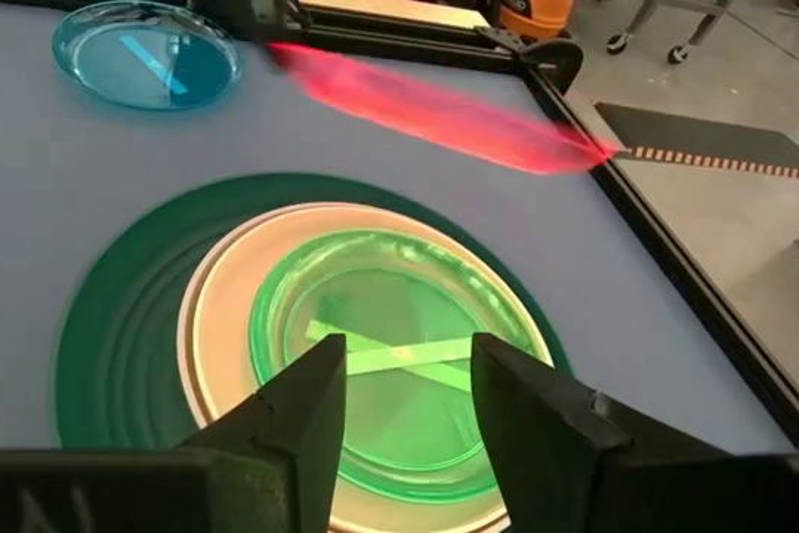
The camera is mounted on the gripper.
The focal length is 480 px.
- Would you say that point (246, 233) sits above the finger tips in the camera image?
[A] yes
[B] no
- [A]
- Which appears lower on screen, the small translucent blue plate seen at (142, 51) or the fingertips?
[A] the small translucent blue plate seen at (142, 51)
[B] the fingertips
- [B]
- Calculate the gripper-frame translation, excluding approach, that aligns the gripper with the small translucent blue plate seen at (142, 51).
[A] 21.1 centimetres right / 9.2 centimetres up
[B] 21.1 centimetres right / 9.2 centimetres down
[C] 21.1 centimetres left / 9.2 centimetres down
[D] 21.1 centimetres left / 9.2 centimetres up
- [D]
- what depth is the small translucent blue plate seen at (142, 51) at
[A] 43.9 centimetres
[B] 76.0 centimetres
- [A]
